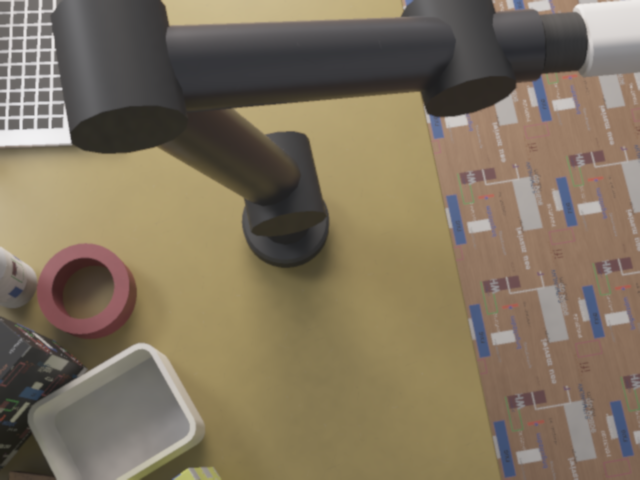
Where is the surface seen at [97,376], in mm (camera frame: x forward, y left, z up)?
(1040, 258, -159)

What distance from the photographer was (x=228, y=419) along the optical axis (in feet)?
3.587

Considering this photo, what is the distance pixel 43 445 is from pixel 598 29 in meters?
0.726

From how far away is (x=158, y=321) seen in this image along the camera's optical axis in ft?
3.682

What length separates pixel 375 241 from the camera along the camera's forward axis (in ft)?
3.763

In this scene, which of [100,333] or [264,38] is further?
[100,333]

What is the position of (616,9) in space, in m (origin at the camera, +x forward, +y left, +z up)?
(0.797, -0.264, 0.205)

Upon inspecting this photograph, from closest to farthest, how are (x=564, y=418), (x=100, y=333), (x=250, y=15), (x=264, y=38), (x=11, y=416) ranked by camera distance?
(x=264, y=38) < (x=11, y=416) < (x=100, y=333) < (x=250, y=15) < (x=564, y=418)

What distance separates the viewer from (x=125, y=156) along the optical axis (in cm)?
117.5

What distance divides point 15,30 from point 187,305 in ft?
1.459

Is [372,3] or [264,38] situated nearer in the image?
[264,38]

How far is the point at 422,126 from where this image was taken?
3.886ft

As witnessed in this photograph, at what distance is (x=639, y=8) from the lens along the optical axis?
79.8cm

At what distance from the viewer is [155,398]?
3.597ft

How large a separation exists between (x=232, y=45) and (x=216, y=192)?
51.6cm

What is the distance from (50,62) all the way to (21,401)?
469mm

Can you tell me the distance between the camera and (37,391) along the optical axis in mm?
999

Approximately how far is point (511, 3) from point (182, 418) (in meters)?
1.344

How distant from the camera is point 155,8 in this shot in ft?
2.079

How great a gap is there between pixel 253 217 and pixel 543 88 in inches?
47.84

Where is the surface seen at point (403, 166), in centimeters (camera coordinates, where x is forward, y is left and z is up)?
(117.1, -10.9, 9.6)

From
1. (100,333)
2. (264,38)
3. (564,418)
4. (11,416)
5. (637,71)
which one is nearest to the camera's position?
(264,38)

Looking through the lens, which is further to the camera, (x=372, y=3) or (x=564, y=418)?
(x=564, y=418)
